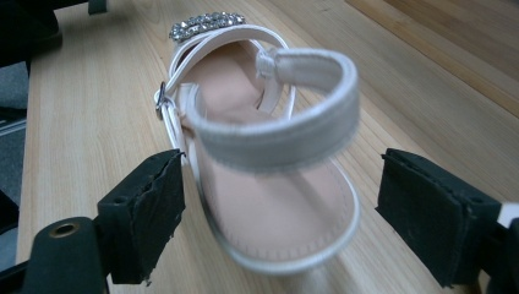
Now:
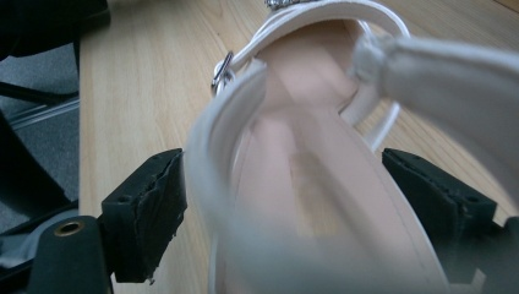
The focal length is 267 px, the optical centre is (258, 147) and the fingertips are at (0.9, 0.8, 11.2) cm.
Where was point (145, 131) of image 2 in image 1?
[86, 146]
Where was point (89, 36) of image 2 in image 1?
[41, 57]
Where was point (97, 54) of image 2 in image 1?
[47, 75]
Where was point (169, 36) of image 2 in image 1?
[116, 58]
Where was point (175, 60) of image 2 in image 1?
[120, 81]
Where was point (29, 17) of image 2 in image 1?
out of view
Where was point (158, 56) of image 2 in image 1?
[104, 78]
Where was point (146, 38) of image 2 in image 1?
[95, 60]
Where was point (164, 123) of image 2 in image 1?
[105, 138]
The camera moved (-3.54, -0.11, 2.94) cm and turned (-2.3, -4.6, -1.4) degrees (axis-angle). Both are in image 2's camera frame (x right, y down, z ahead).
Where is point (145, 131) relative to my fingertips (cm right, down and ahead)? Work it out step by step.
In image 1: (86, 146)
Lens distortion: small
Without the rotation = (86, 146) rotated by (2.3, 4.6, 1.4) degrees = (115, 132)
Shift in x = 115 - 145 = -30 px
Pixels from centre = 115 - 258 = -143 px
Depth = (focal length * move right - pixels from centre * move ahead) / shift = (267 * (-3.54) - (-143) * 2.94) / (-30) = (-945.18 - (-420.42)) / (-30) = -524.76 / (-30) = 17.5 cm
Right of the camera = (x - centre x) * depth / focal length = (145 - 258) * 17.5 / 267 = -7.4 cm
Down from the camera = (y - centre y) * depth / focal length = (131 - 147) * 17.5 / 267 = -1.0 cm
Offset = (right, down, depth) - fingertips = (-7.4, -1.0, 17.5) - (0.9, 0.8, 11.2) = (-8.3, -1.8, 6.3) cm
Would closing now pinch that exact spot? no
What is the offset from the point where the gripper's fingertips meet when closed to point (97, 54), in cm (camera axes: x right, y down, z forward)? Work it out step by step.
In image 1: (47, 75)
Lens distortion: small
Without the rotation = (47, 75) rotated by (2.3, 4.6, 1.4) degrees = (79, 63)
Shift in x = 79 - 97 = -18 px
Pixels from centre = 79 - 258 = -179 px
Depth = (focal length * move right - pixels from centre * move ahead) / shift = (267 * (-3.54) - (-179) * 2.94) / (-18) = (-945.18 - (-526.26)) / (-18) = -418.92 / (-18) = 23.3 cm
Right of the camera ≈ -14.2 cm
Down from the camera ≈ -8.2 cm
Offset = (right, down, depth) - fingertips = (-14.2, -8.2, 23.3) - (0.9, 0.8, 11.2) = (-15.1, -9.0, 12.1) cm
Would closing now pinch that exact spot? no
